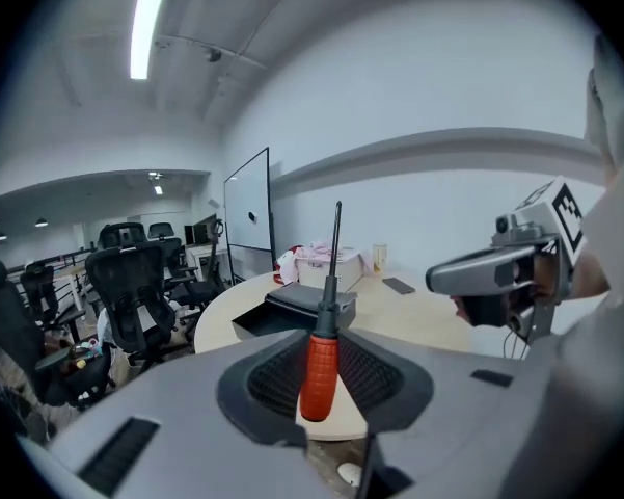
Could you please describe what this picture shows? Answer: A gripper in the foreground holds a screwdriver with a red-orange handle in front of a light-coloured table with a few items on it, while a second gripper device appears on the right and black office chairs stand on the left.
How far does the surface at (422, 116) lie from the point of view of this shot? (in cm) No need to be exact. Number only. Answer: 53
what depth is the screwdriver at (321, 357) at
(in cm) No need to be exact. Number only. Answer: 10
The surface at (197, 342) — depth? (in cm) No need to be exact. Number only. Answer: 34
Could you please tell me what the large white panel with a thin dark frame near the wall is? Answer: It looks like a whiteboard.
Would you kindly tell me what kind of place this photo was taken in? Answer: It appears to be an indoor office or workspace with white walls.
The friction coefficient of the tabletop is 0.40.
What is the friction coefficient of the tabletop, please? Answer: It is 0.40.
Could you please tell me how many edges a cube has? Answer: A cube has 12 edges.
depth of the surface at (321, 195)
(in cm) No need to be exact. Number only. Answer: 120
